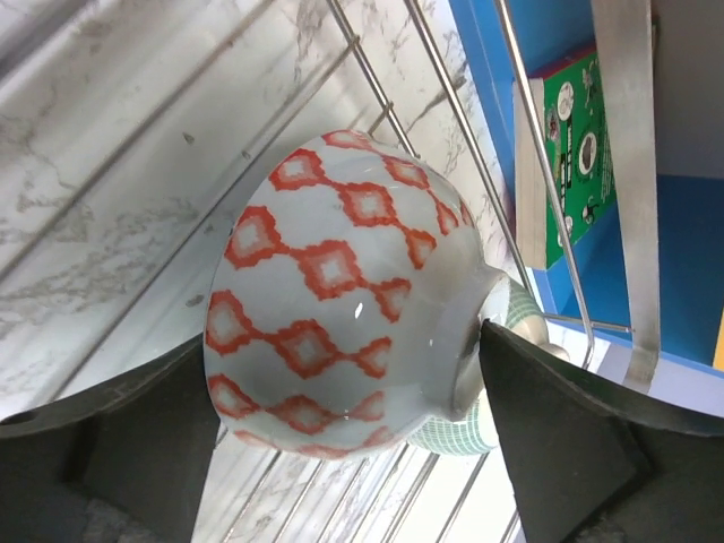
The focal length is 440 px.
the dish rack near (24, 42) left/right of gripper = Left
TCP to the dish rack along tool axis = 42 mm
